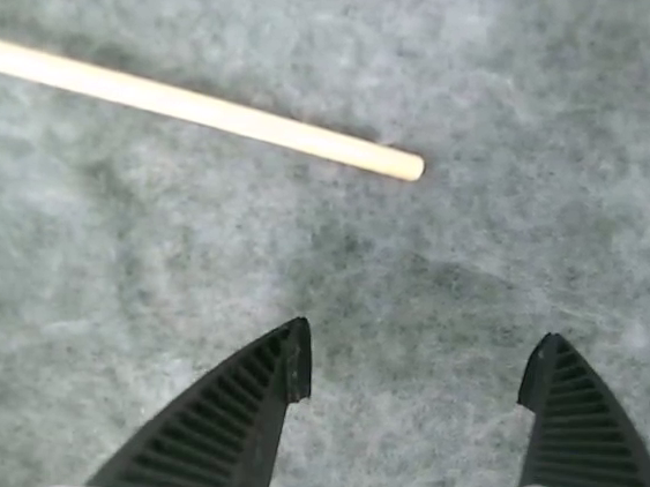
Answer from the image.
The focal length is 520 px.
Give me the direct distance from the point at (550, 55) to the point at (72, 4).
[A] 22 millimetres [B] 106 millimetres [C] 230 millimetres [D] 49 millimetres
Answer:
B
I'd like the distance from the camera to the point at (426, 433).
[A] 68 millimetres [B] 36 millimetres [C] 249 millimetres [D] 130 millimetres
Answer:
D
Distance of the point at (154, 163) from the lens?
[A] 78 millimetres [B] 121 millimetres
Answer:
B
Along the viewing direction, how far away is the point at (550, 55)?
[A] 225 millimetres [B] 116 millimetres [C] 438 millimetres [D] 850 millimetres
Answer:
B
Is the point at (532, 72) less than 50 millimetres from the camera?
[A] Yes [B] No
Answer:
B
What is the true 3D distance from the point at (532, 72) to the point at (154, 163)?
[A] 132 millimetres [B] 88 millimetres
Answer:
B
